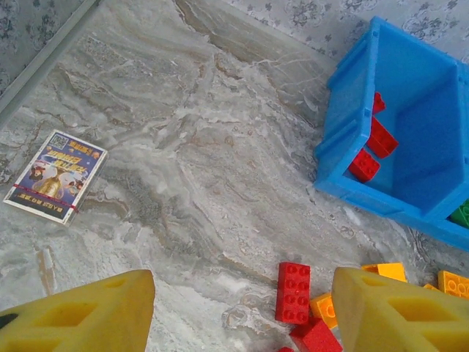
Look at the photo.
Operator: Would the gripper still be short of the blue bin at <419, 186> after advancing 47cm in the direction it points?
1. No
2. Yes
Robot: 1
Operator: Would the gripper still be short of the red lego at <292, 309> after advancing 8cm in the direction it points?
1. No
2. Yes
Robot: 2
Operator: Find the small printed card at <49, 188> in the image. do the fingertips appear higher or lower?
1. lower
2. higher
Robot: 1
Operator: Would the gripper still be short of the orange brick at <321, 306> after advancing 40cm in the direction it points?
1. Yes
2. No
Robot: 2
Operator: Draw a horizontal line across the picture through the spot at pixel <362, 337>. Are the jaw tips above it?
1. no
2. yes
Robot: 2
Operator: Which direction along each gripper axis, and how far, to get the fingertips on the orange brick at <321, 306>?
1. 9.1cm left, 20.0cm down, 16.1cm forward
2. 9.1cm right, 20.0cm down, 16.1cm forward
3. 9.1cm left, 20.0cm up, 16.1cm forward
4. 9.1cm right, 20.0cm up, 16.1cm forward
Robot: 2
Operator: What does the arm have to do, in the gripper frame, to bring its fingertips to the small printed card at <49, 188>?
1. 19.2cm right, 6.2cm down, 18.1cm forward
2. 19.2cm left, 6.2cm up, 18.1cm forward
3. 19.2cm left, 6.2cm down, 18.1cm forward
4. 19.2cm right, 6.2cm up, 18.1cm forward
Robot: 3
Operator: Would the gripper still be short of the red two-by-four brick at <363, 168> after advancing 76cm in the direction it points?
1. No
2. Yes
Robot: 1
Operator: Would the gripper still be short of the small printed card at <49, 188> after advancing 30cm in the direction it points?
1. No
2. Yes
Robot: 1
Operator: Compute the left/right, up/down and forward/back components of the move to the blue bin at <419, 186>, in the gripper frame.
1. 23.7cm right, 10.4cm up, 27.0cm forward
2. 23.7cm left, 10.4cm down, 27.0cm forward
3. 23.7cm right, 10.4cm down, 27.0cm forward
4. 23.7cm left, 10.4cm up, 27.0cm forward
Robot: 3
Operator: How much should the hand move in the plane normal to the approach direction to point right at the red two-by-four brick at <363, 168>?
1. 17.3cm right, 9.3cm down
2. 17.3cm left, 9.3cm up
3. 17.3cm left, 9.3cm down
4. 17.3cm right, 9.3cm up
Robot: 1
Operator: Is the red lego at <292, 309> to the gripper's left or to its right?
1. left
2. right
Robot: 2
